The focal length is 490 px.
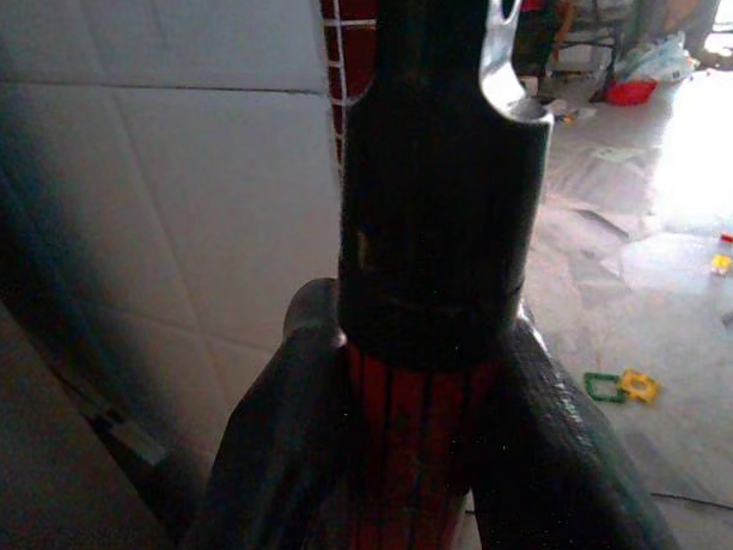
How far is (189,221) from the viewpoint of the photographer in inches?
14.63

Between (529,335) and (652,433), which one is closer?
(529,335)

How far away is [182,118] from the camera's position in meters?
0.311

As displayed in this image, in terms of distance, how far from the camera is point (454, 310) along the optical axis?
5.9 cm

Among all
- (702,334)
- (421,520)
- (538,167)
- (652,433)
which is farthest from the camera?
(702,334)

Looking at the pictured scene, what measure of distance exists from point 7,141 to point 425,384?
47.7cm

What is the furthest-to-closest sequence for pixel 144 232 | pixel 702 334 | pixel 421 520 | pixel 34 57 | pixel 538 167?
pixel 702 334 > pixel 144 232 > pixel 34 57 > pixel 421 520 > pixel 538 167

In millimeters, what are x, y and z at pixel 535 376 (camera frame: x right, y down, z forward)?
(23, 14, 65)

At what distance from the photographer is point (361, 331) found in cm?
6.4

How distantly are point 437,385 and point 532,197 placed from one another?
26mm

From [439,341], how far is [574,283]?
1.282 meters

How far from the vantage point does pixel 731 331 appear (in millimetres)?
1051

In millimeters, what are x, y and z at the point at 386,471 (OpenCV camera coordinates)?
(3, 30, 73)

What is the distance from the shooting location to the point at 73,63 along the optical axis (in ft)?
1.058

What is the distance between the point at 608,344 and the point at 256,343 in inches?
34.82

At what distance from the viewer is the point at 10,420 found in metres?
0.418

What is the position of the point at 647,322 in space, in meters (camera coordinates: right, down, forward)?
(0.636, 0.107, 1.098)

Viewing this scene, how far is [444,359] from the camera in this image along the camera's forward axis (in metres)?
0.062

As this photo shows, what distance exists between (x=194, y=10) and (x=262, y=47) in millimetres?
44

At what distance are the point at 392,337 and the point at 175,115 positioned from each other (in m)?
0.301

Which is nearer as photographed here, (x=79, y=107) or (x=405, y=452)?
(x=405, y=452)

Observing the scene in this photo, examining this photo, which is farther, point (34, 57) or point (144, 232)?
point (144, 232)

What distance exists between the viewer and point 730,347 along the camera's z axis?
101.8 cm
